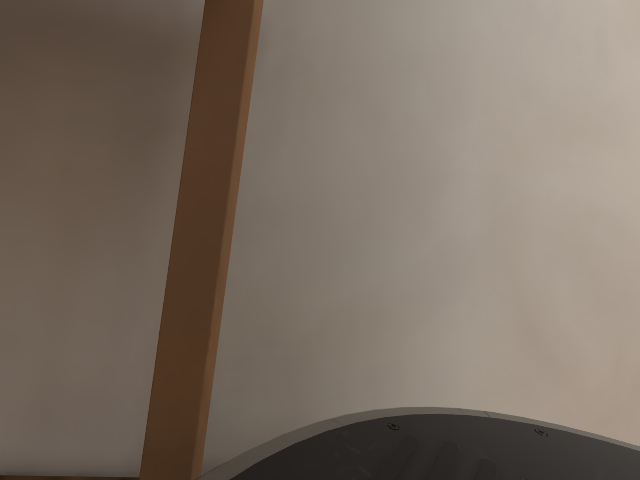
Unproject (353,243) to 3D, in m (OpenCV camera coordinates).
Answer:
(0.055, 0.006, 0.458)

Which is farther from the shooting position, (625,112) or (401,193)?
(625,112)

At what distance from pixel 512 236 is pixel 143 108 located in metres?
0.643

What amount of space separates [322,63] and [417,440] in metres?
0.505

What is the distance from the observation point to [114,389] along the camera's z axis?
40.9cm

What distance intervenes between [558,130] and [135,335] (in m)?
0.796

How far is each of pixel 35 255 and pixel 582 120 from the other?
935mm

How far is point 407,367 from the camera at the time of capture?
1.536 ft

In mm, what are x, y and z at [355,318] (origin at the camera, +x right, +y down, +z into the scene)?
(58, 129, 457)

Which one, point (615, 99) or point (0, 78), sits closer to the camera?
point (0, 78)

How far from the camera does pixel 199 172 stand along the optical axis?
0.284 m

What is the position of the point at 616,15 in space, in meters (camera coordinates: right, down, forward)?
(0.565, -0.428, 0.530)

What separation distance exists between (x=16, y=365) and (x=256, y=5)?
56.9cm

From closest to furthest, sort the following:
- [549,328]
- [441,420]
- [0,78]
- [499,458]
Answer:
[499,458] → [441,420] → [0,78] → [549,328]

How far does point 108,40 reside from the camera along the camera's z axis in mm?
412

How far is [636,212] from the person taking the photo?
531 millimetres

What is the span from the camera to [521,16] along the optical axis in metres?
0.503

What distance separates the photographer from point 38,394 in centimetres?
39.6

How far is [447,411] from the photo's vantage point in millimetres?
237

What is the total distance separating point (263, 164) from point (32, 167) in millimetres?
325

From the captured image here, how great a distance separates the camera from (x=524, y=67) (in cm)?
50.3

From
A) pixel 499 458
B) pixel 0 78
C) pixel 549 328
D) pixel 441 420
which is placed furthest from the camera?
pixel 549 328

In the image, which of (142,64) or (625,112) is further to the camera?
(625,112)
